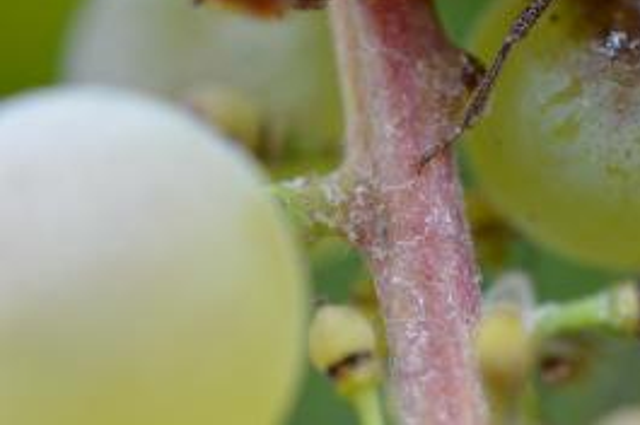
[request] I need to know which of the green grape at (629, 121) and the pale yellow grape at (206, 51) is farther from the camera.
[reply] The pale yellow grape.
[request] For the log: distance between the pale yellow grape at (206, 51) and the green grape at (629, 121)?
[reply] Around 0.029 m.
